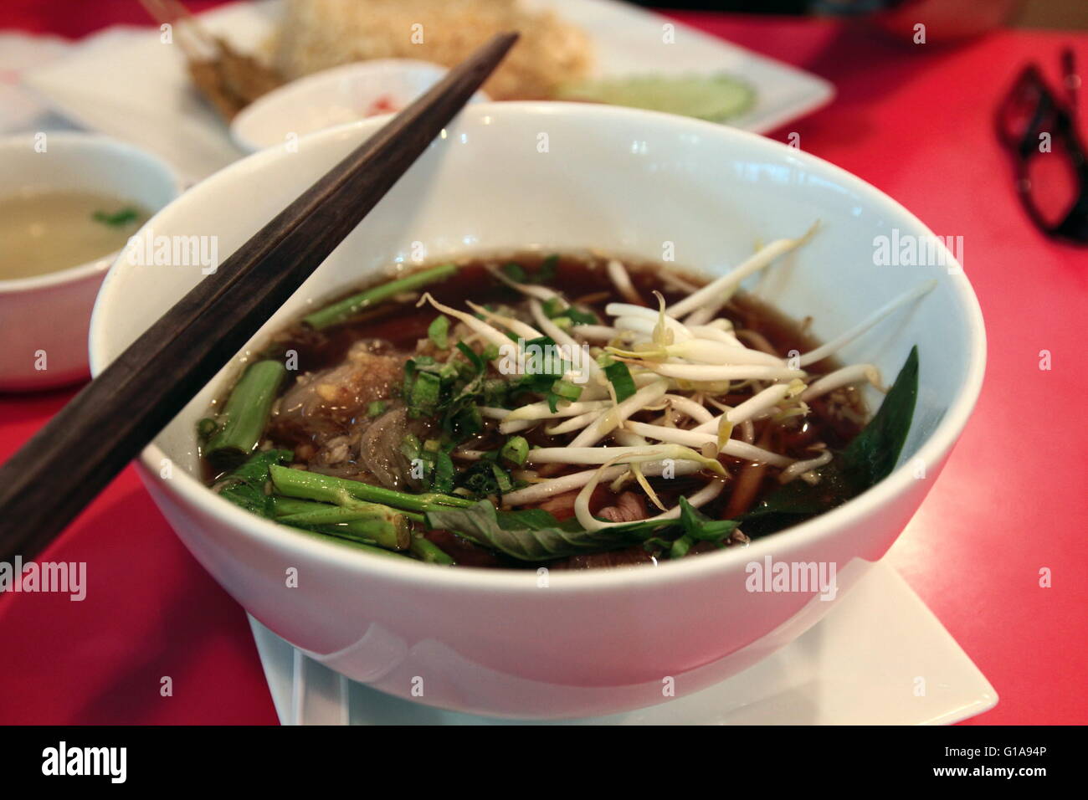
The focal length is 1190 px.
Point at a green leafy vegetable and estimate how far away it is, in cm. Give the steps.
Location: (532, 532)
Edges: (428, 521), (660, 525)
Span in pixels = √((660 − 428)² + (525 − 521)²) = 232 px
Actual span ≈ 4.9 cm
Distance = focal length × actual span / span in pixels = 1190 × 4.9 / 232 = 25.1 cm
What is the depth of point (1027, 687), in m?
0.282
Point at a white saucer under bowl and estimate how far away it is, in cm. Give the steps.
Location: (782, 688)
Edges: (276, 699), (972, 666)
Span in pixels = √((972 − 276)² + (699 − 666)²) = 697 px
Actual span ≈ 15.3 cm
Distance = focal length × actual span / span in pixels = 1190 × 15.3 / 697 = 26.1 cm
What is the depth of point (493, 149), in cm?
35.4
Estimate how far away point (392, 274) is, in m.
0.363
